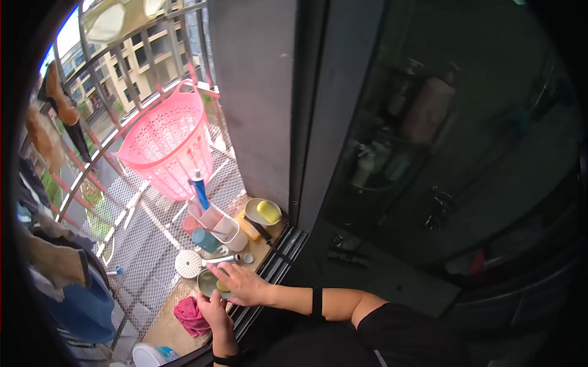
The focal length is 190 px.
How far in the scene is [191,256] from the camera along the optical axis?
504 millimetres

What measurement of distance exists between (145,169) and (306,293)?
0.57 meters

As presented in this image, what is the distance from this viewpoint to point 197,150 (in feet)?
1.76

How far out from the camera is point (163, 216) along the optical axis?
0.59 meters

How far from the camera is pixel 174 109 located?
23.51 inches

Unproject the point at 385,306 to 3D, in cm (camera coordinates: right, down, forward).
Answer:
(14.7, 21.9, 26.0)

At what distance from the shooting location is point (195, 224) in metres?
0.51

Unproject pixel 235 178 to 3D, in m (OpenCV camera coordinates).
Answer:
(-0.278, -0.023, 0.728)

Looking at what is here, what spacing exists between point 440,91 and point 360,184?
1.612 ft

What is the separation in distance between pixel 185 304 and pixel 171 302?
0.240 ft

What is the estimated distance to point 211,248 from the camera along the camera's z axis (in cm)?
54.5

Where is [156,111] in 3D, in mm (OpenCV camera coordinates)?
(-612, -303, 557)

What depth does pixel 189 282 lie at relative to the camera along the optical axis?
47.3cm

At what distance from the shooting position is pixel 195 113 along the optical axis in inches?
24.39

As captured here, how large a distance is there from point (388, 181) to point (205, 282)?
0.80 m

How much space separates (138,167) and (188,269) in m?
0.36

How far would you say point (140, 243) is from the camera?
515 mm
